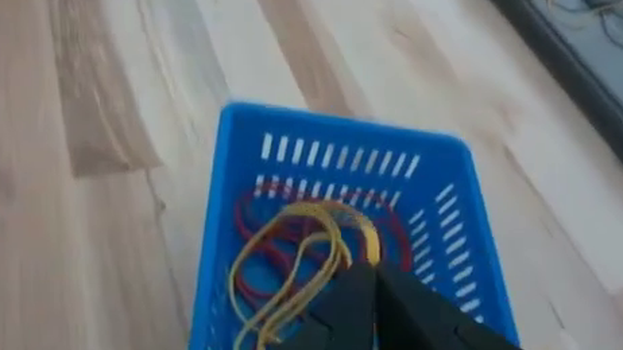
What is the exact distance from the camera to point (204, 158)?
23.6cm

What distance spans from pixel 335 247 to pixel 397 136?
0.058 metres

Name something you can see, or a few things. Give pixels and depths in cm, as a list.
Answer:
- bin (344, 159): 20.6 cm

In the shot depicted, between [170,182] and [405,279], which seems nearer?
[405,279]

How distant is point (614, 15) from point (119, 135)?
3064 mm

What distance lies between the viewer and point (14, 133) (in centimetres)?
21.9

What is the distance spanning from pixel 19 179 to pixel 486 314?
0.212 metres

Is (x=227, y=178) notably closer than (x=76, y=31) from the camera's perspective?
Yes

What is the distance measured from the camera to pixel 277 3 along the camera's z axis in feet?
1.074

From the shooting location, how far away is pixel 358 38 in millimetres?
328

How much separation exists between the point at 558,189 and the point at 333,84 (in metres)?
0.167

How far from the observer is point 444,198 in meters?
0.207

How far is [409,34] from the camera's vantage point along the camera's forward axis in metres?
0.346

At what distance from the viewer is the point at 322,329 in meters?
0.068

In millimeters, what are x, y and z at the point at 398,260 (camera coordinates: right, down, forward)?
(45, 44, 221)

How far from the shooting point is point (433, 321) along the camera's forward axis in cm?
7.1

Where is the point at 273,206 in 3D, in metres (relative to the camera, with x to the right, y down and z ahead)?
(-0.019, 0.016, 0.219)

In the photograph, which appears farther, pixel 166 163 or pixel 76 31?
pixel 76 31
